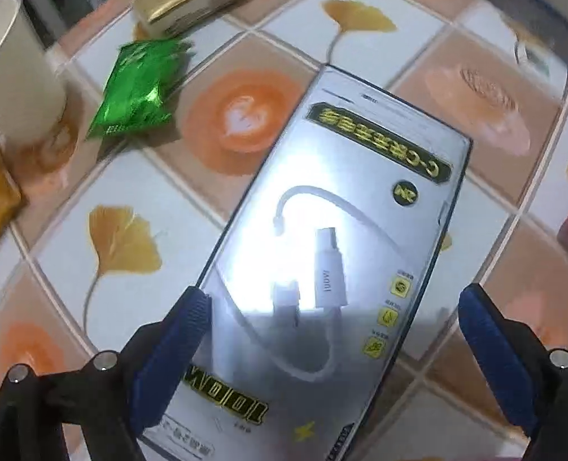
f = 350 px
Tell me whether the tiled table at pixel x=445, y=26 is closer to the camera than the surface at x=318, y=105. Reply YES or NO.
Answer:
NO.
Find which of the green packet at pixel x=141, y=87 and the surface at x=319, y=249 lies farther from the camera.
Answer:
The green packet at pixel x=141, y=87.
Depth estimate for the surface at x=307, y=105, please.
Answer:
Roughly 144 mm.
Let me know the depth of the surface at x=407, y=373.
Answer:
Roughly 142 mm.
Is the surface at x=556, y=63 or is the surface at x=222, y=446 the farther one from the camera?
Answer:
The surface at x=556, y=63.
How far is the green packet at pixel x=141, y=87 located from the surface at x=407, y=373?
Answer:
Roughly 195 mm.
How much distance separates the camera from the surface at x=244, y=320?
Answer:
Roughly 127 mm.
